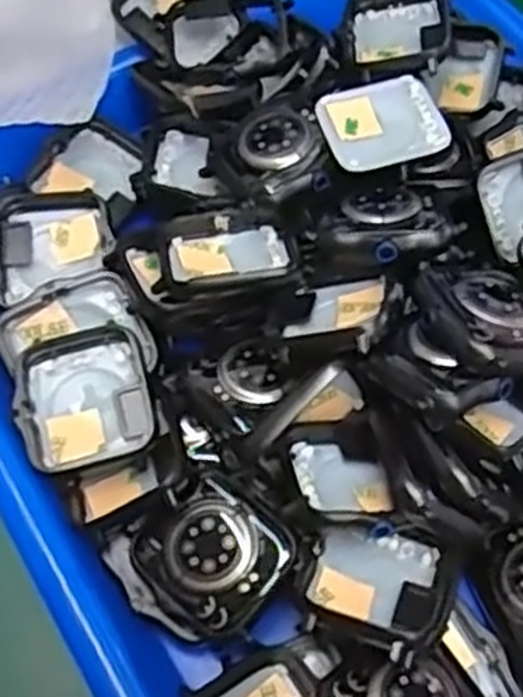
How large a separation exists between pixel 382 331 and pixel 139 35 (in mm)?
159

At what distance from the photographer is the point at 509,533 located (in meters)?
0.268

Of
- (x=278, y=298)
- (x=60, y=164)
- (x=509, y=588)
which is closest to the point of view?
(x=509, y=588)

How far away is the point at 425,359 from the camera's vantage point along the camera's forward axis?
0.254m

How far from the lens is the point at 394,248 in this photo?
27.3cm

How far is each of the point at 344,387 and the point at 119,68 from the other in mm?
149

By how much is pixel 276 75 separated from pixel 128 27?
2.43 inches

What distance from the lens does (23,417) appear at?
27.9 cm

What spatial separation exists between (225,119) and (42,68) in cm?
7.2

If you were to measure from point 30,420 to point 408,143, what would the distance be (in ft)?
0.472

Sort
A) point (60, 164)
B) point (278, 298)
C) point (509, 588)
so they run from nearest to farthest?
1. point (509, 588)
2. point (278, 298)
3. point (60, 164)

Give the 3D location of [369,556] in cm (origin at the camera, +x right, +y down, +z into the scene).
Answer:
(3.1, 5.8, 26.2)

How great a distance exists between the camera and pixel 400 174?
0.969 ft

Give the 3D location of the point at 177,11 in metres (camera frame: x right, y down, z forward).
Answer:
(-0.030, -0.122, 0.331)

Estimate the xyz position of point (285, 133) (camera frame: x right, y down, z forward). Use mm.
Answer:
(8, -70, 300)

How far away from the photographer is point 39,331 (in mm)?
297

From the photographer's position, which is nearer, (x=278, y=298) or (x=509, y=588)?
(x=509, y=588)

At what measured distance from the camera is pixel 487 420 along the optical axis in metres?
0.263

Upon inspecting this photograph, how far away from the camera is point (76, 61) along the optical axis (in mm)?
341

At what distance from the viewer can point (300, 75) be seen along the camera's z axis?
12.54 inches

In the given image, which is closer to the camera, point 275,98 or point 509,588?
point 509,588

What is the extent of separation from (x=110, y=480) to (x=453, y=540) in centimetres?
10.3
